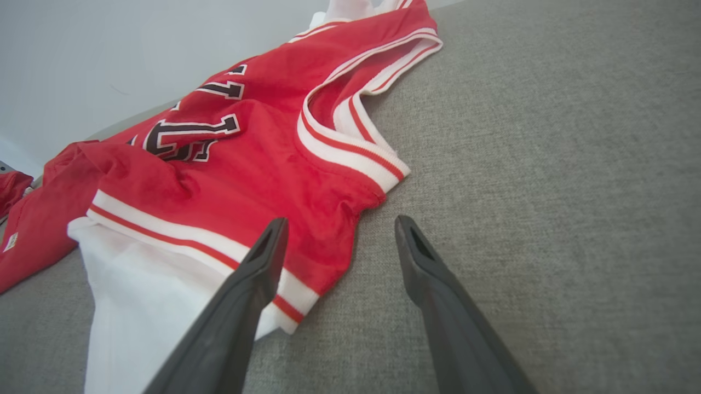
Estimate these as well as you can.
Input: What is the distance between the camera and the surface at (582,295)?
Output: 81 millimeters
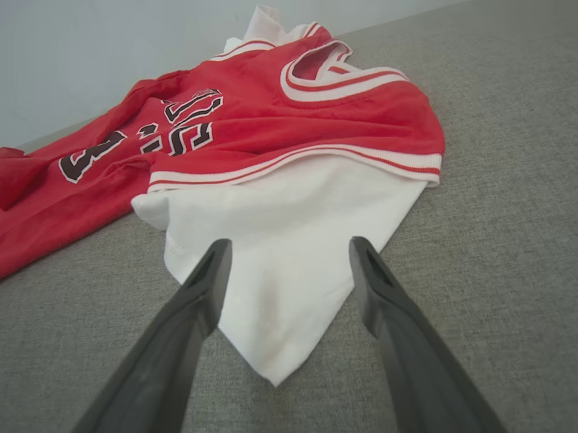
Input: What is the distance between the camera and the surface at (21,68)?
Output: 593 millimeters
